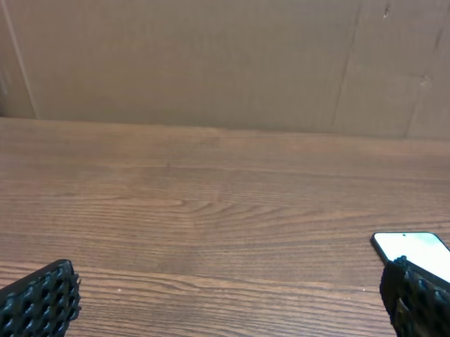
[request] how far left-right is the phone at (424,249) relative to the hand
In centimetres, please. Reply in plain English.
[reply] From here, 21.7 cm to the right.
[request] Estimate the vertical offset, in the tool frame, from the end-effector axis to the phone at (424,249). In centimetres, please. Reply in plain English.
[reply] Shift 14.9 cm down.
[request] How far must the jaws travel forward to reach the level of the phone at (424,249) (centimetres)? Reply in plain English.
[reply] The phone at (424,249) is 18.4 cm ahead.
